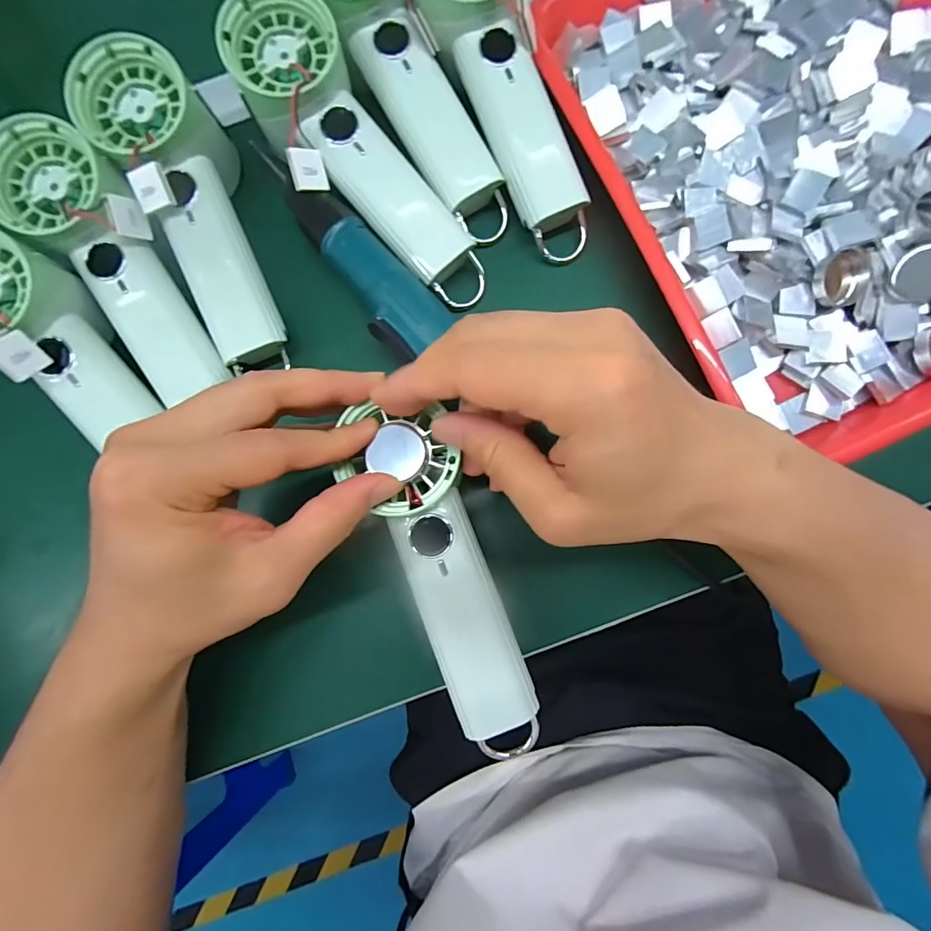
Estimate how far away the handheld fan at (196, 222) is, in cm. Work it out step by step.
Opposite edges: (84, 43), (290, 364)
Physical size ≈ 23.0 cm
Apparent size = √((290 - 84)² + (364 - 43)²) = 381 px
Focal length ≈ 420 px
Distance = focal length · physical size / apparent size = 420 · 23.0 / 381 = 25.4 cm
